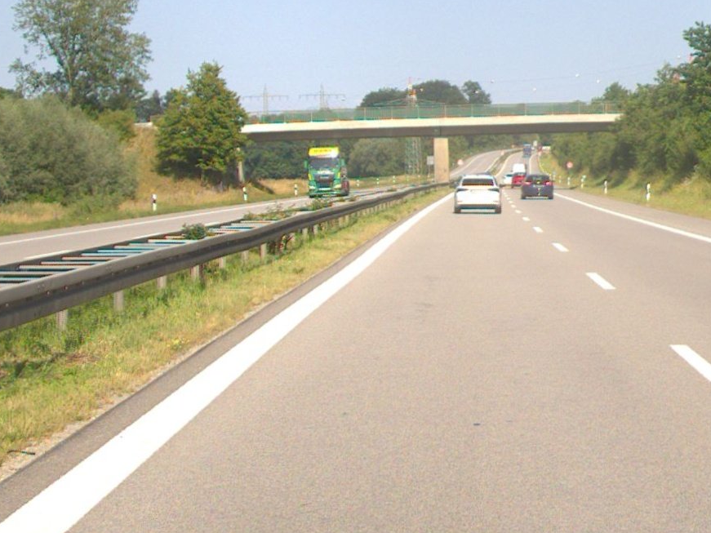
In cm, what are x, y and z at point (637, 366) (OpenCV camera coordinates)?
(215, 76, 2134)

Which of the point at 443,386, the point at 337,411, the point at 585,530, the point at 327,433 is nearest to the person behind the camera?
the point at 585,530

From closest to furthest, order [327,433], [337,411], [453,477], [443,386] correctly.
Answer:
1. [453,477]
2. [327,433]
3. [337,411]
4. [443,386]

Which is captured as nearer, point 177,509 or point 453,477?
point 177,509

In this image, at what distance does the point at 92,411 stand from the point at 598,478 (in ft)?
13.9

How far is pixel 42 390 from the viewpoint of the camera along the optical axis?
18466 millimetres

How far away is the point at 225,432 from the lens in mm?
16097

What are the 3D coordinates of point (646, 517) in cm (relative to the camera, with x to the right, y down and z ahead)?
(128, 110, 1227)

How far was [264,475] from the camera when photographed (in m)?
13.9

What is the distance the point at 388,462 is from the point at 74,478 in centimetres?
176

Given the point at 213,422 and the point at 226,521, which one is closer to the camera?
the point at 226,521

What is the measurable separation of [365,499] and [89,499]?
1.26 m

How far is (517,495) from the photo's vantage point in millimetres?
13157

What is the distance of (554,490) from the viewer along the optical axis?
1335 cm

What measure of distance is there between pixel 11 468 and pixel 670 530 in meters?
3.99

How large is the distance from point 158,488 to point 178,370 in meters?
7.66

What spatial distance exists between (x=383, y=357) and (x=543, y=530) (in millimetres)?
10562

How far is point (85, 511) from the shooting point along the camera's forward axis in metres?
12.5

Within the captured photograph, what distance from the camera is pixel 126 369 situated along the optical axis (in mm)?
20348

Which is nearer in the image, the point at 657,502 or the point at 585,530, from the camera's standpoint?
the point at 585,530

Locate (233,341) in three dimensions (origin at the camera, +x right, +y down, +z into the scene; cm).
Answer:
(-106, 65, 2442)

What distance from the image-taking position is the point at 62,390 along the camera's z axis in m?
18.4

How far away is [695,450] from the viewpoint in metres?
15.1
